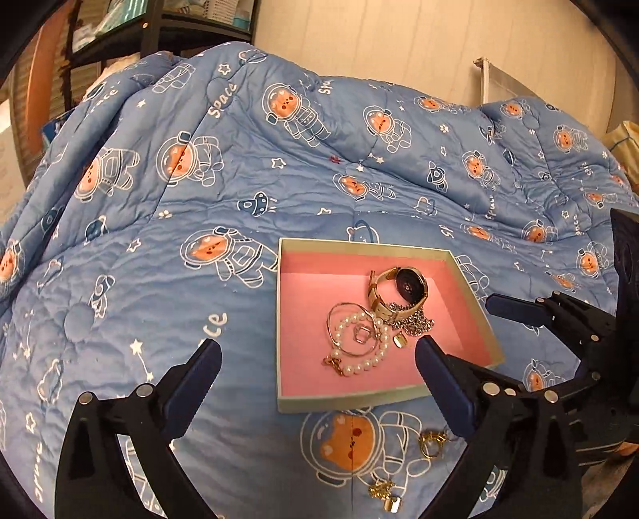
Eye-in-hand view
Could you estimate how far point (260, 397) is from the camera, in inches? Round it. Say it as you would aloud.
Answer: seven inches
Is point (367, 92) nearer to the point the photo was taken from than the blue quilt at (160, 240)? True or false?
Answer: false
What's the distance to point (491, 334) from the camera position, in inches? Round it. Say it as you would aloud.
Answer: seven inches
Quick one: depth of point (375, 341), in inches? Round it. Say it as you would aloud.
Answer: nine inches
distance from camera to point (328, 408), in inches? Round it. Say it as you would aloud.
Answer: six inches
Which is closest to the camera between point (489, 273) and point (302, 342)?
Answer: point (302, 342)
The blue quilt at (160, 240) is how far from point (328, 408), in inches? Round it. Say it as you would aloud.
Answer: ten inches
